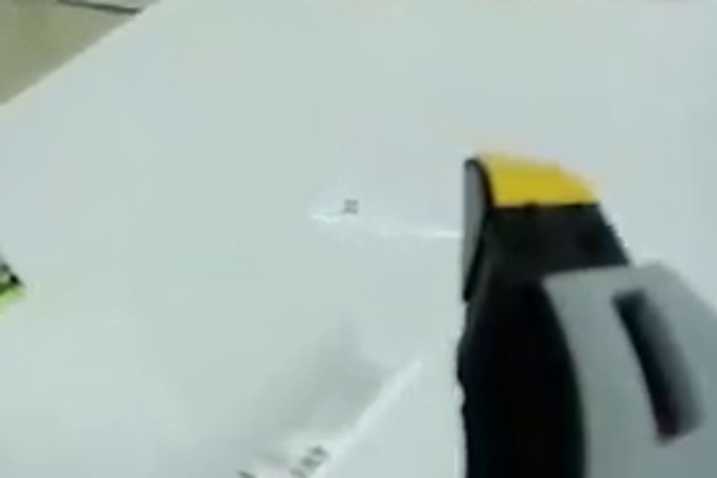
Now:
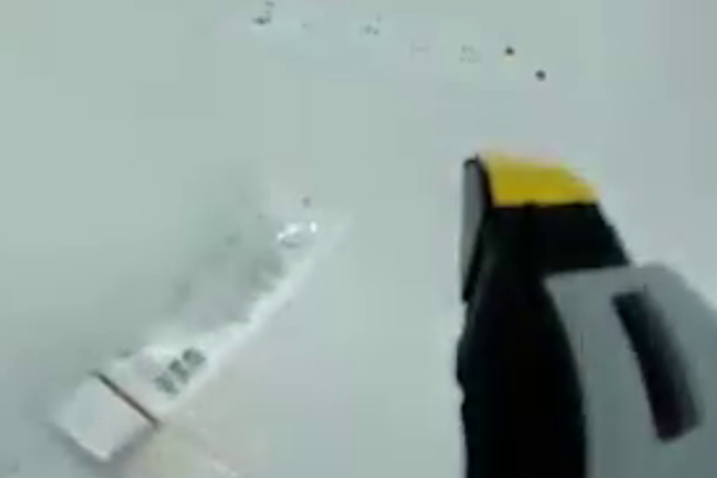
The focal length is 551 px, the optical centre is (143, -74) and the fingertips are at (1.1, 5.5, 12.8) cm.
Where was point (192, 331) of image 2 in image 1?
[317, 434]
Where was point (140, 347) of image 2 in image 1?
[274, 449]
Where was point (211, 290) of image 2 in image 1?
[328, 404]
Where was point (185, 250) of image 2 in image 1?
[286, 389]
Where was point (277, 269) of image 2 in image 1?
[377, 388]
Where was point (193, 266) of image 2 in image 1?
[308, 391]
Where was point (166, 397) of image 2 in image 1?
out of view
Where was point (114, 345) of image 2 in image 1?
[245, 453]
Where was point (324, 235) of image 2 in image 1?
[411, 361]
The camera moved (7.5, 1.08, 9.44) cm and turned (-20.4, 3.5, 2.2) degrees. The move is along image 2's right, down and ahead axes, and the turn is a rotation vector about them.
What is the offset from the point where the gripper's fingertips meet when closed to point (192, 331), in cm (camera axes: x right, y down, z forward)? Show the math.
Same point in image 1: (317, 434)
Lens distortion: too large to triangulate
Depth by eye ~ 23.0 cm
Right of the camera ~ 2.6 cm
Down from the camera ~ 21.2 cm
Offset = (right, down, depth) - fingertips = (2.6, 21.2, 23.0) - (1.1, 5.5, 12.8) = (1.5, 15.7, 10.2) cm
Is that point where the fingertips would close? no
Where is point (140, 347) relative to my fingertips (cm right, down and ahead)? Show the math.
Same point in image 1: (274, 449)
Lens distortion: too large to triangulate
Depth by eye ~ 22.5 cm
Right of the camera ~ -0.2 cm
Down from the camera ~ 22.0 cm
Offset = (right, down, depth) - fingertips = (-0.2, 22.0, 22.5) - (1.1, 5.5, 12.8) = (-1.3, 16.5, 9.7) cm
Is that point where the fingertips would close? no
